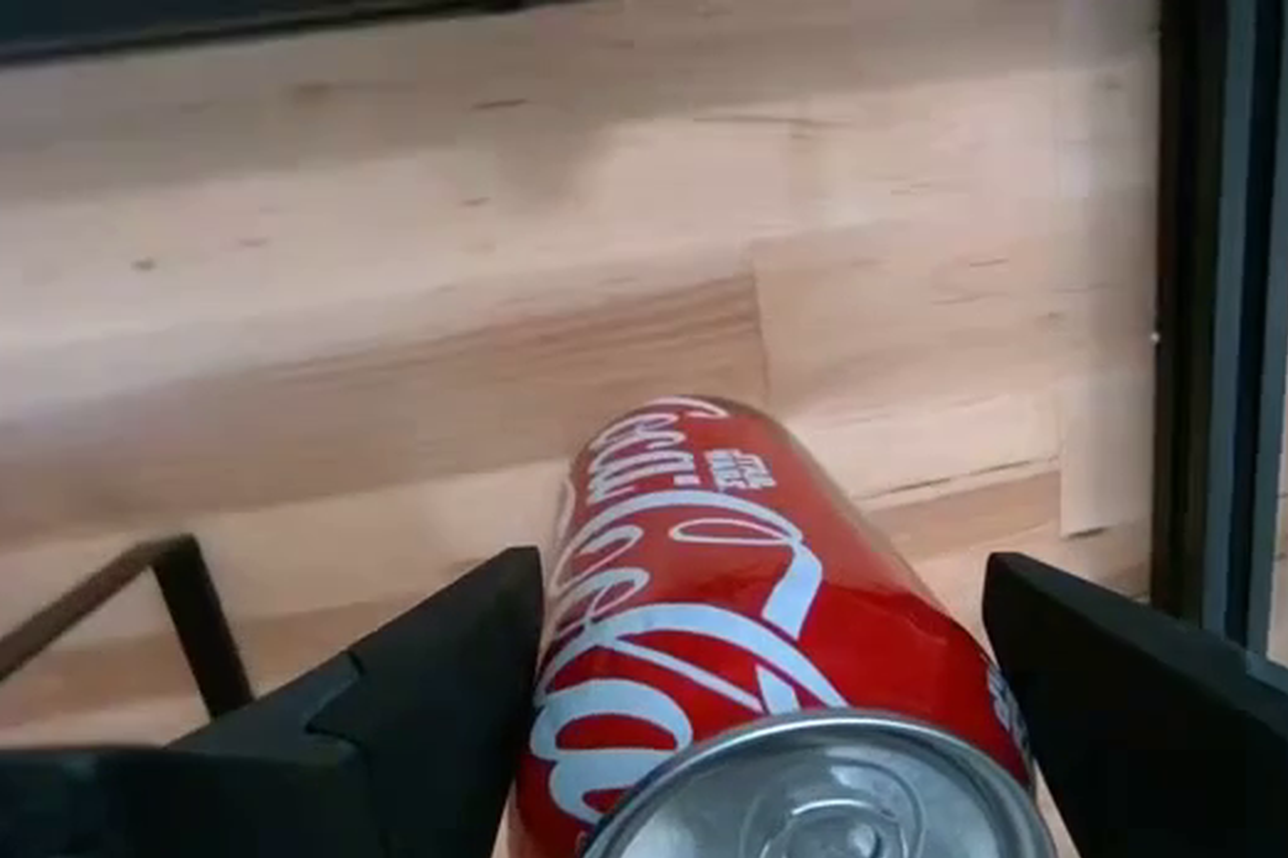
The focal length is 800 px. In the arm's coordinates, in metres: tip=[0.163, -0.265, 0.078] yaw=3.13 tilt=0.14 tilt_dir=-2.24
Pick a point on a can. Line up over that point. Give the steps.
Can: pixel (778, 738)
Where the gripper would land: (784, 580)
Offset right in the picture: about -0.006 m
Offset up in the picture: about -0.004 m
Picture right, in the arm's axes = (cos(yaw), sin(yaw)) = (cos(3.13), sin(3.13)) = (-1.000, 0.012)
Picture up, in the arm's axes = (-sin(yaw), cos(yaw)) = (-0.012, -1.000)
Move = offset right * picture right + offset up * picture up = -0.006 * (-1.000, 0.012) + (-0.004) * (-0.012, -1.000) = (0.006, 0.004) m
Goal = tip + move = (0.163, -0.265) + (0.006, 0.004) = (0.169, -0.261) m
Distance to move = sqrt(0.006^2 + 0.004^2) = 0.007 m
Lined up already (within 0.02 m)? 0.007 < 0.02, so yes
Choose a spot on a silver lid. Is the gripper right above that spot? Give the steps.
Silver lid: pixel (832, 797)
Where the gripper would land: (784, 580)
Offset right in the picture: about 0.000 m
Offset up in the picture: about -0.012 m
Picture right, in the arm's axes = (cos(yaw), sin(yaw)) = (cos(3.13), sin(3.13)) = (-1.000, 0.012)
Picture up, in the arm's axes = (-sin(yaw), cos(yaw)) = (-0.012, -1.000)
Move = offset right * picture right + offset up * picture up = 0.000 * (-1.000, 0.012) + (-0.012) * (-0.012, -1.000) = (0.000, 0.012) m
Goal = tip + move = (0.163, -0.265) + (0.000, 0.012) = (0.163, -0.253) m
Distance to move = sqrt(0.000^2 + 0.012^2) = 0.012 m
Lined up (within 0.02 m)? 0.012 < 0.02, so yes
